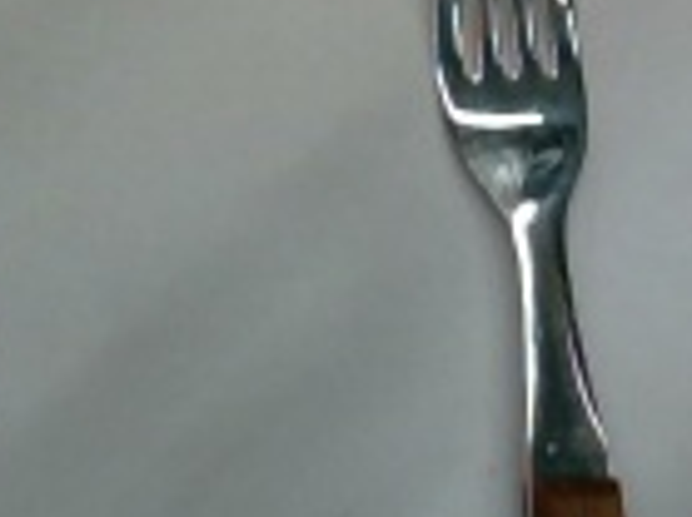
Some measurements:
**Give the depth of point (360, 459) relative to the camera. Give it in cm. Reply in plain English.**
The camera is 16.7cm from point (360, 459).

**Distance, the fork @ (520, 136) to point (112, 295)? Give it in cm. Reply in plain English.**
Approximately 7.1cm.

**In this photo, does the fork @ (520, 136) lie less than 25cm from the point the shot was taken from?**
yep

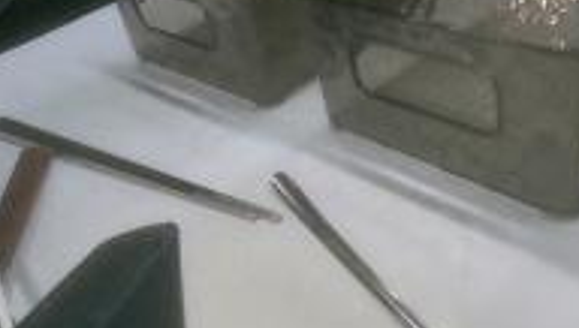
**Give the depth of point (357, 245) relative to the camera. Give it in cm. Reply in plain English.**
The camera is 27.9cm from point (357, 245).

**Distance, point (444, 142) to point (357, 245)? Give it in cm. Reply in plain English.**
Approximately 6.3cm.

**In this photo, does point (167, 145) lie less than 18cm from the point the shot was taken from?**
nope

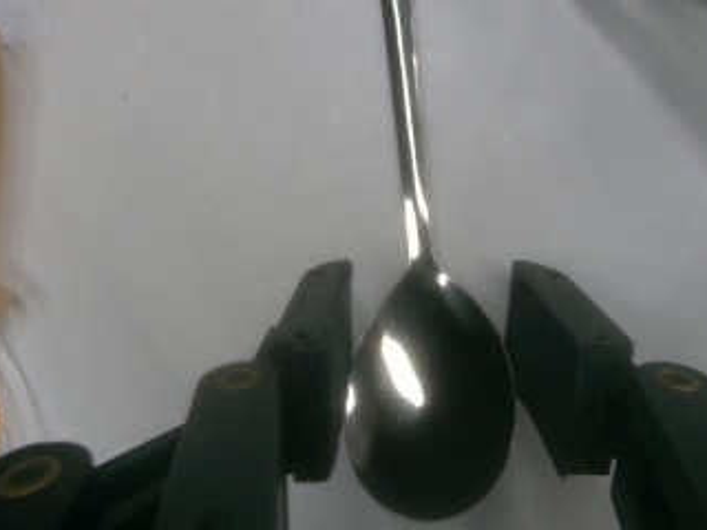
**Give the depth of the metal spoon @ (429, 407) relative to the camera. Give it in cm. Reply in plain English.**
The camera is 8.0cm from the metal spoon @ (429, 407).

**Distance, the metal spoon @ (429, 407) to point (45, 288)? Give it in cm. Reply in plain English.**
Approximately 10.9cm.

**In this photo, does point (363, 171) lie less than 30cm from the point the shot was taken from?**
yep

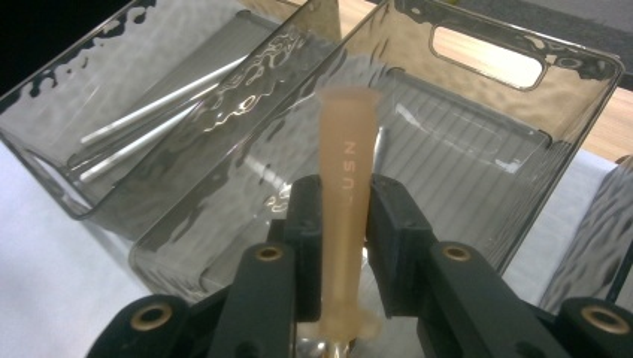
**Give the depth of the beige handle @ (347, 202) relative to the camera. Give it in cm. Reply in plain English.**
The camera is 8.6cm from the beige handle @ (347, 202).

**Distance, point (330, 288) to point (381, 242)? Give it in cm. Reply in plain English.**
Approximately 1.9cm.

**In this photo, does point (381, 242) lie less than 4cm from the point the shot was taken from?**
nope

